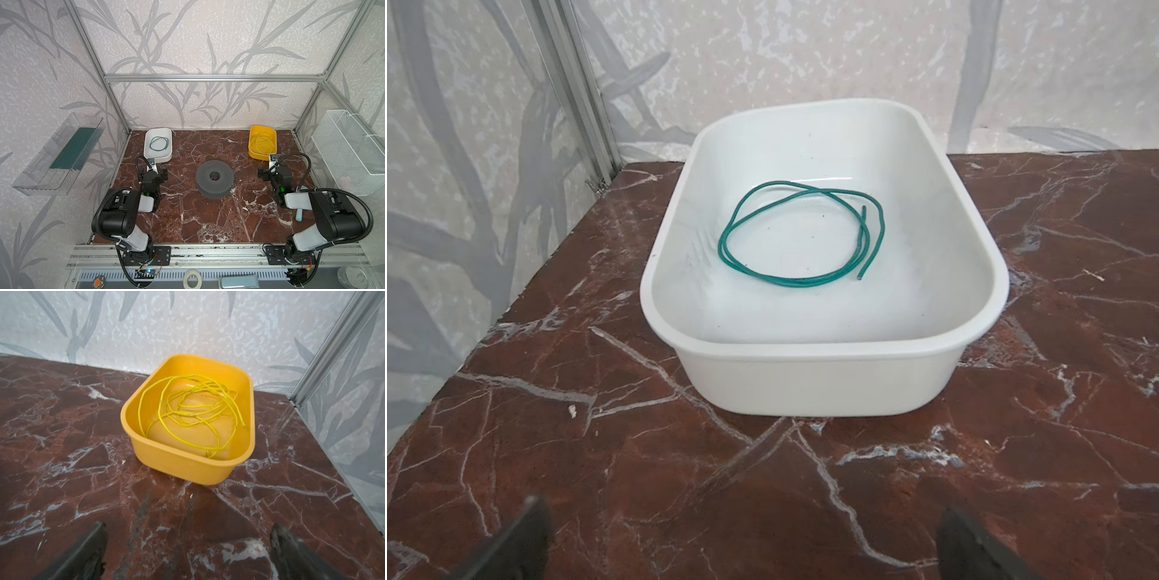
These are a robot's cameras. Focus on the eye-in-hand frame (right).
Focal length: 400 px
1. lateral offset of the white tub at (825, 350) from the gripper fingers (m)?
0.034 meters to the right
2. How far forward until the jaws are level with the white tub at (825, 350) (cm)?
6.8 centimeters
